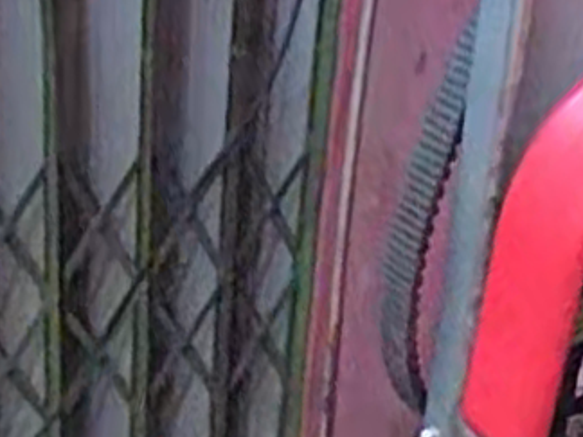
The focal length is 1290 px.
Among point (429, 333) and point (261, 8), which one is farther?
point (261, 8)

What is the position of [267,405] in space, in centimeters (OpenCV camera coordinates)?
(-4.1, 31.9, 219.9)

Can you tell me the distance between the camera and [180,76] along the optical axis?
67.89 inches

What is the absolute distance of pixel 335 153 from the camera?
1.920m

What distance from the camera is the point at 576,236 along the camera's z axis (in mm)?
520

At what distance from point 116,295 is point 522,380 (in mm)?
1438

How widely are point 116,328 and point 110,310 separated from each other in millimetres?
43

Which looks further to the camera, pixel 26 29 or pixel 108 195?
pixel 108 195

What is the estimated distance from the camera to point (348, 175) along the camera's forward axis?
198.3cm

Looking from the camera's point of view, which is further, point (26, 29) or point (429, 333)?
point (26, 29)

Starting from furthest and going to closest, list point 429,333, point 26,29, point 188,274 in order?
point 188,274 > point 26,29 > point 429,333

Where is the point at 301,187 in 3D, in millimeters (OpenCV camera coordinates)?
(15, -47, 1974)

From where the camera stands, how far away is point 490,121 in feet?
1.894

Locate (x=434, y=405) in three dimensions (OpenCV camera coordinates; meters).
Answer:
(0.071, 0.094, 0.638)

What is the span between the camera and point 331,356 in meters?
2.151

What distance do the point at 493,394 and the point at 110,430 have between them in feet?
5.304

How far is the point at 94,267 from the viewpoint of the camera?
6.292 ft

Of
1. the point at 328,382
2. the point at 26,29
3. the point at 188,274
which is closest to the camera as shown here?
the point at 26,29

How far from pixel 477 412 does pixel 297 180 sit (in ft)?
4.567

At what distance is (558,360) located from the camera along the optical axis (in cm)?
54.4

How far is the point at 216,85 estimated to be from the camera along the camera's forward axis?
179.0 centimetres

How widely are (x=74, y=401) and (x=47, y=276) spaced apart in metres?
0.231

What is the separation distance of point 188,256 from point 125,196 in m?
0.152
